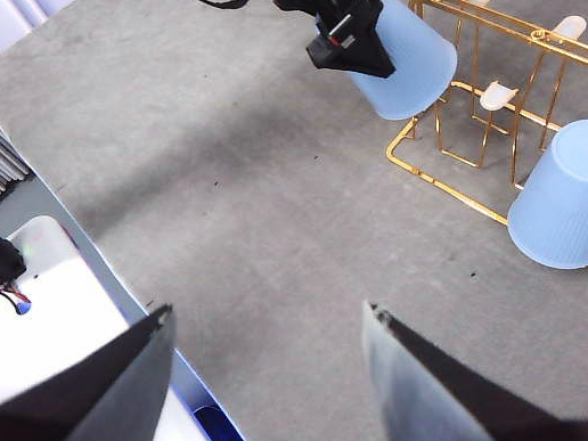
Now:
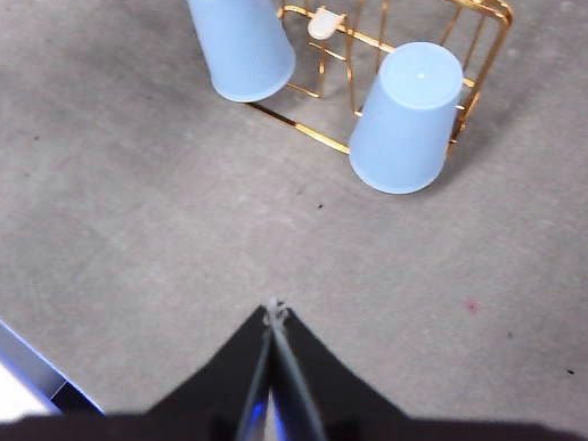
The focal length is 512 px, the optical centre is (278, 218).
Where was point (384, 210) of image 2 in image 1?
[542, 286]
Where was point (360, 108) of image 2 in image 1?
[522, 182]
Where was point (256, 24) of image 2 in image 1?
[431, 97]
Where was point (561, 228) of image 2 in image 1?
out of view
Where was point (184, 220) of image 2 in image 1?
[335, 270]
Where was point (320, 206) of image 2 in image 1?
[473, 274]
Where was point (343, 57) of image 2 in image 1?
[508, 132]
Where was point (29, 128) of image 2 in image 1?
[210, 174]
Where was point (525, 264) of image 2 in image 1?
out of view
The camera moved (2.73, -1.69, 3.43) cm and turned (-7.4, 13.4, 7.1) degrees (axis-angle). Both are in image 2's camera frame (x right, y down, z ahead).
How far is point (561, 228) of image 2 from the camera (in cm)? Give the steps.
Same point in image 1: out of view, so can't triangulate
Depth ≈ 46.0 cm
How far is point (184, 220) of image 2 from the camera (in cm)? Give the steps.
Same point in image 1: (335, 270)
Lens distortion: small
With the camera's turn undone = (335, 270) rotated by (7.4, -13.4, -7.1) degrees = (217, 204)
Parallax in x = 217 - 184 = 33 px
Pixels from centre = 217 - 278 = -61 px
Depth = (focal length * move right - pixels from centre * move ahead) / parallax = (512 * 2.73 - (-61) * 3.43) / 33 = (1397.76 - (-209.23)) / 33 = 1606.99 / 33 = 48.7 cm
